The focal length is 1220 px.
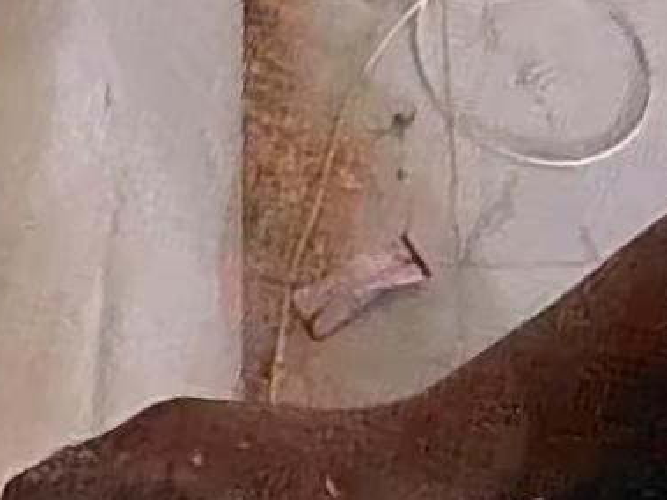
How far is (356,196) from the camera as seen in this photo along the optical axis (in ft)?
5.15

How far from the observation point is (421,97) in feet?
5.33

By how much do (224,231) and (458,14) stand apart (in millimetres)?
507

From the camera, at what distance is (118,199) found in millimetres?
1304

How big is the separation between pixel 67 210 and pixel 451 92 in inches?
23.00

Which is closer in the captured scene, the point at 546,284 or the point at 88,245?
the point at 88,245

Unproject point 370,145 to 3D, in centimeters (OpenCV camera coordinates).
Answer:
(4.8, -13.7, 159.5)

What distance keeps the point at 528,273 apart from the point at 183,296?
449mm

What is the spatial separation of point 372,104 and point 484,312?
31.7cm

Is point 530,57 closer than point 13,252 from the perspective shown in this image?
No

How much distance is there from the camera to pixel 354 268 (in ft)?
5.01

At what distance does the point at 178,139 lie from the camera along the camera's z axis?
130.8 cm

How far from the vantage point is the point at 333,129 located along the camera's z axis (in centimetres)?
159.8

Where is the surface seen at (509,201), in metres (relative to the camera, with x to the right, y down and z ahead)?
(0.228, -0.063, 1.576)

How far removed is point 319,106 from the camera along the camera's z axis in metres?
1.60

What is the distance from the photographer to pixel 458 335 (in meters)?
1.52

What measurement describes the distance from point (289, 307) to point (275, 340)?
1.79 inches

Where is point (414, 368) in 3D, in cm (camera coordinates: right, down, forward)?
(10.1, 14.8, 151.3)

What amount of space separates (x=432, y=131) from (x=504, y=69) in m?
0.14

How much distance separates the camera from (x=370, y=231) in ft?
5.09

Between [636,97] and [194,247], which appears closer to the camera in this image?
[194,247]
